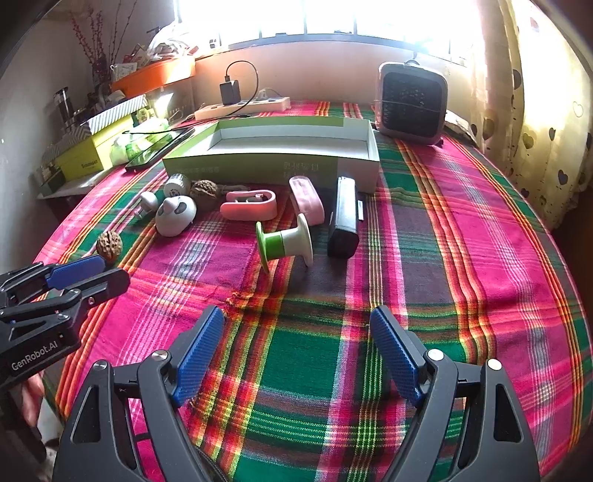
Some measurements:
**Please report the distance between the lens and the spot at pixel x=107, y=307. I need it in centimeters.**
The camera is 13.2 centimeters from the spot at pixel x=107, y=307.

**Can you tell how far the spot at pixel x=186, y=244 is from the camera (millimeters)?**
Approximately 175 millimeters.

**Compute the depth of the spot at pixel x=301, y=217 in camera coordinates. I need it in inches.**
About 5.3 inches.

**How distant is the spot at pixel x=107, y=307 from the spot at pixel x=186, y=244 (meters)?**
Just about 0.089 meters.

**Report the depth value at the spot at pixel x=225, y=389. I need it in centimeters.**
Close to 9.8 centimeters.

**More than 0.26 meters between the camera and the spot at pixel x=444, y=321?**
No.

